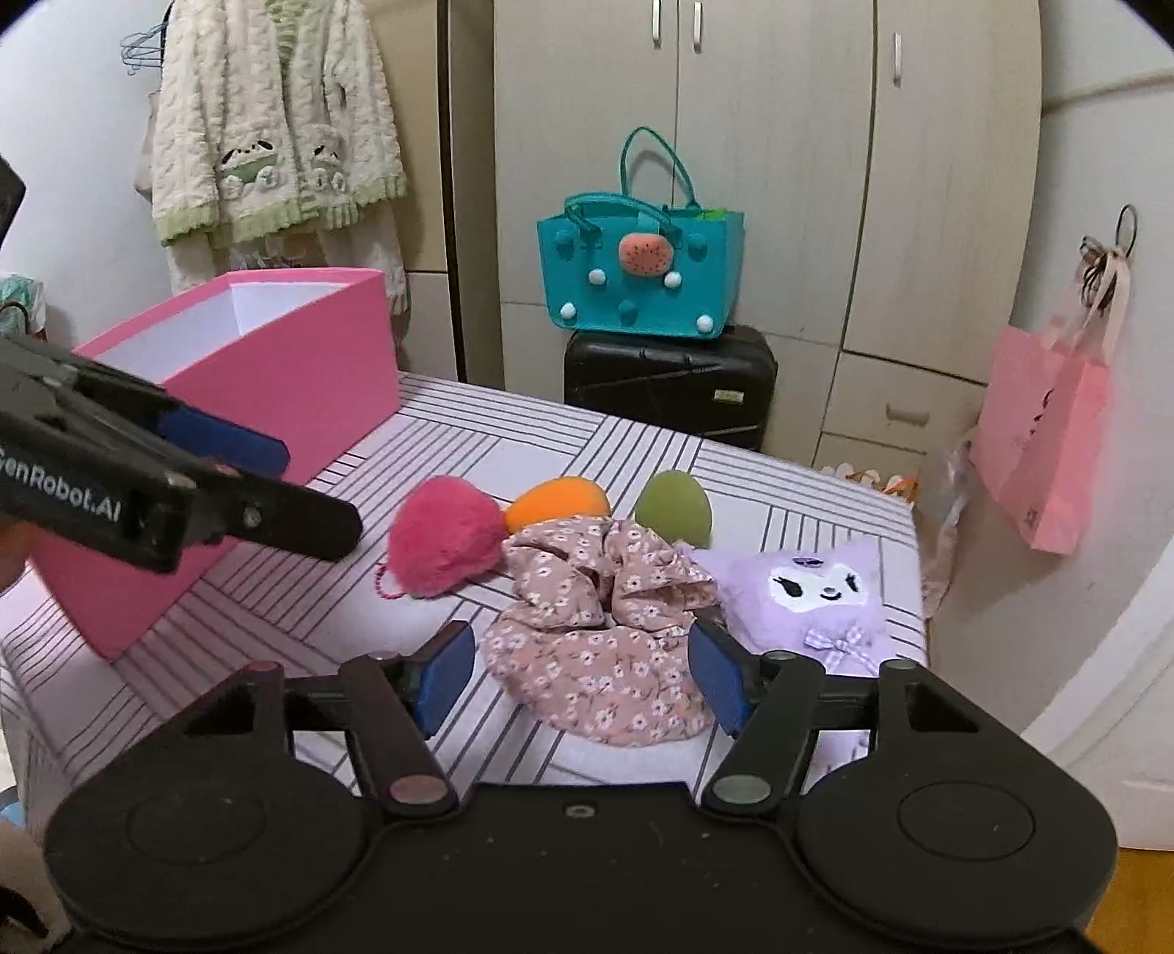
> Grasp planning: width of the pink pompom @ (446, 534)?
2.3 in.
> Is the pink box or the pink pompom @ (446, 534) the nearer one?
The pink pompom.
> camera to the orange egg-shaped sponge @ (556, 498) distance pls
9.9 in.
